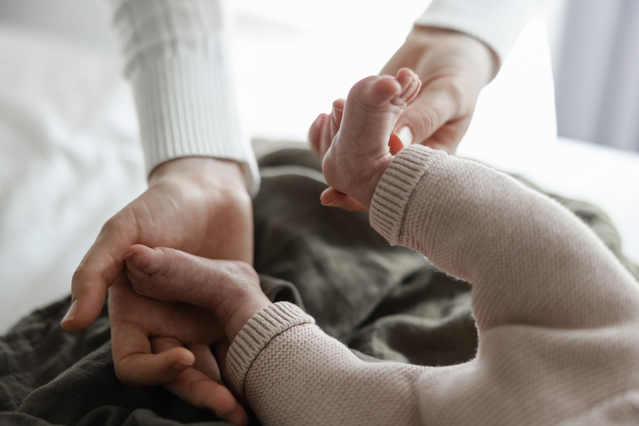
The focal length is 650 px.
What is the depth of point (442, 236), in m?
0.311
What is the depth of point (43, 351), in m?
0.367
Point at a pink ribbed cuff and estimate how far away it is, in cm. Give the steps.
Location: (399, 189)
Endpoints: (378, 231), (422, 145)
Size in pixels = √((422 − 378)² + (231 − 145)²) = 97 px
True size ≈ 4.7 cm
Distance from the camera = focal length × true size / size in pixels = 650 × 4.7 / 97 = 31.5 cm
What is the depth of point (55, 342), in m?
0.373
